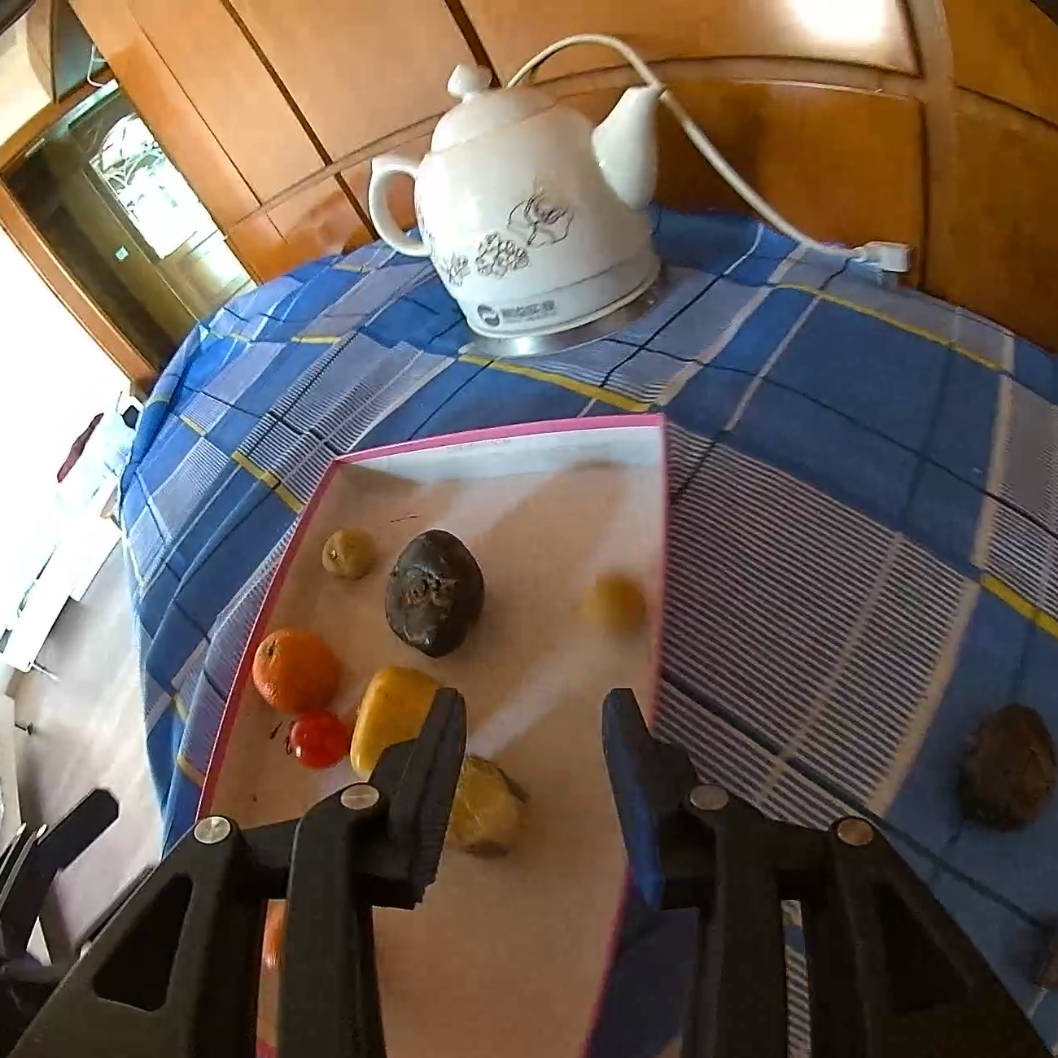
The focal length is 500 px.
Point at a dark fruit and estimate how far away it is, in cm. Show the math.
Location: (437, 585)
Edges: (406, 642), (463, 544)
Apparent size = √((463 − 406)² + (642 − 544)²) = 113 px
True size ≈ 4.5 cm
Depth = focal length × true size / apparent size = 500 × 4.5 / 113 = 19.9 cm
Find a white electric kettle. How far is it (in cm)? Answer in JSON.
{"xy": [532, 200], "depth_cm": 21.9}
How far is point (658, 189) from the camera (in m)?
0.335
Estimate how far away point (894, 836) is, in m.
0.118
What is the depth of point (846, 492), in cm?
18.4
